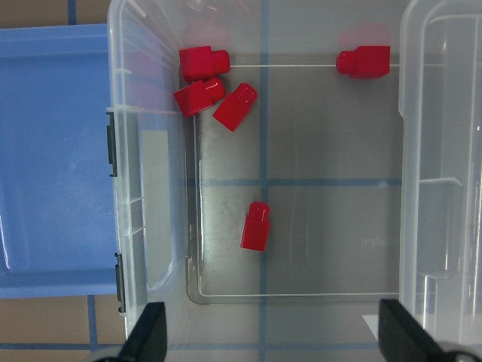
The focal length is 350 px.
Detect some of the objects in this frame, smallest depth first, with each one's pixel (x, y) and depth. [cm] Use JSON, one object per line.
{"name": "red plastic block", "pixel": [201, 62], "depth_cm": 40.1}
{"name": "red plastic block", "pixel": [199, 96], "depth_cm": 40.6}
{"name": "red plastic block", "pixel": [364, 62], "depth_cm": 40.8}
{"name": "red plastic block", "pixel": [237, 105], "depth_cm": 40.9}
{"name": "red plastic block", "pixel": [256, 228], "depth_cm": 44.4}
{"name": "blue plastic tray", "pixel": [57, 234], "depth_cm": 46.7}
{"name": "clear plastic bin", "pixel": [276, 237], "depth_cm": 46.9}

